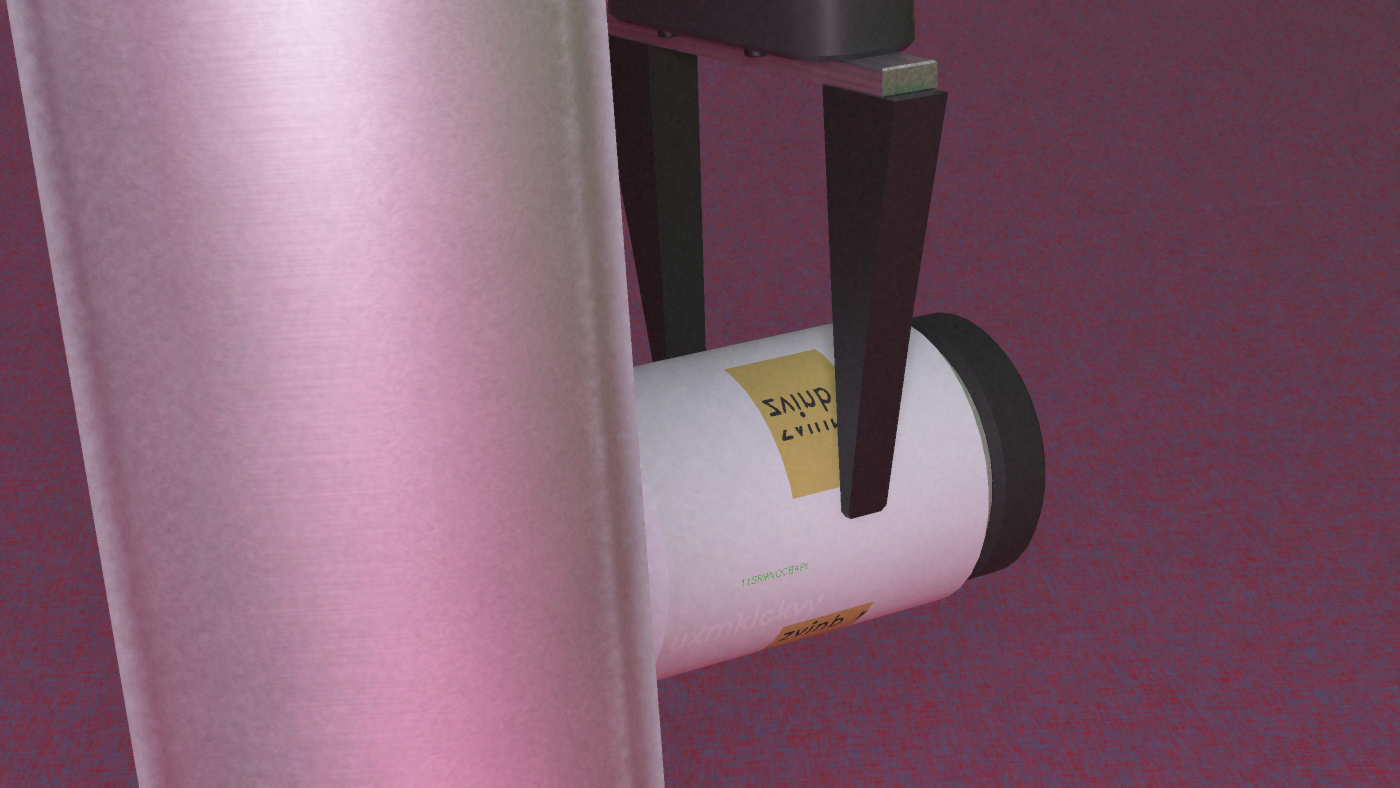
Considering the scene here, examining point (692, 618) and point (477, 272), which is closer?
point (477, 272)

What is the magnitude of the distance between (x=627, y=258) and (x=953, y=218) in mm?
276

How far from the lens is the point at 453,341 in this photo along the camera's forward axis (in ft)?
0.852

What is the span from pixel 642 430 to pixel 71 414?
1318 millimetres

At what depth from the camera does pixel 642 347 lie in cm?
196.0

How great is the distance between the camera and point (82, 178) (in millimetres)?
257

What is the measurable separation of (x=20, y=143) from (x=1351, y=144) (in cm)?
124.1

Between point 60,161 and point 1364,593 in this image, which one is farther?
point 1364,593

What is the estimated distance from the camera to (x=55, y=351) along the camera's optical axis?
2.006 m

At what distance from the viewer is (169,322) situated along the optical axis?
0.258 metres

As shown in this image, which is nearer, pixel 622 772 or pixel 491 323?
pixel 491 323

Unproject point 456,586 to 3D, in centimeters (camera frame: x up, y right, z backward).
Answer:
(-1.8, -2.3, -26.9)

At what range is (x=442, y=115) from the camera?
251 millimetres

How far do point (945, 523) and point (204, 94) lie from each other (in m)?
0.398

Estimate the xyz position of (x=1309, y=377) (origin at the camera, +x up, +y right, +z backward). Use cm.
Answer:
(1.1, 38.9, -183.3)

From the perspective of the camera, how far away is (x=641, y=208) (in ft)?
2.152

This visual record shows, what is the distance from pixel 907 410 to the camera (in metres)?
0.625
